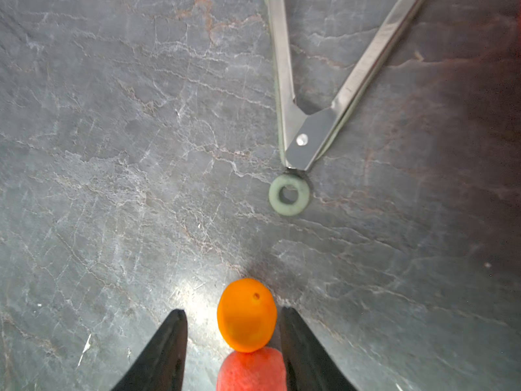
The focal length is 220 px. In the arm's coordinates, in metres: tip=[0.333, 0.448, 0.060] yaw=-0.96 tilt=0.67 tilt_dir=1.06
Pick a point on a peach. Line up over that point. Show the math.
Peach: pixel (251, 369)
Going straight down, the gripper lands at: (241, 304)
Gap right in the image: about 0.005 m
Gap up in the image: about -0.028 m
Image right, in the arm's axes = (cos(yaw), sin(yaw)) = (cos(-0.96), sin(-0.96)) = (0.574, -0.819)
Image up, in the arm's axes = (-sin(yaw), cos(yaw)) = (0.819, 0.574)
Move = gap right * image right + gap up * image up = 0.005 * (0.574, -0.819) + (-0.028) * (0.819, 0.574) = (-0.020, -0.020) m
Goal = tip + move = (0.333, 0.448) + (-0.020, -0.020) = (0.313, 0.428) m
Length of the move = sqrt((-0.020)^2 + (-0.020)^2) = 0.028 m
Lined up before the move (within 0.02 m)? 0.028 >= 0.02, so no
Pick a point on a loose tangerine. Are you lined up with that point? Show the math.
Loose tangerine: pixel (246, 314)
Going straight down, the gripper lands at: (241, 304)
Gap right in the image: about 0.003 m
Gap up in the image: about -0.005 m
Image right, in the arm's axes = (cos(yaw), sin(yaw)) = (cos(-0.96), sin(-0.96)) = (0.574, -0.819)
Image up, in the arm's axes = (-sin(yaw), cos(yaw)) = (0.819, 0.574)
Move = gap right * image right + gap up * image up = 0.003 * (0.574, -0.819) + (-0.005) * (0.819, 0.574) = (-0.002, -0.005) m
Goal = tip + move = (0.333, 0.448) + (-0.002, -0.005) = (0.331, 0.443) m
Length of the move = sqrt((-0.002)^2 + (-0.005)^2) = 0.005 m
Lined up (within 0.02 m)? 0.005 < 0.02, so yes
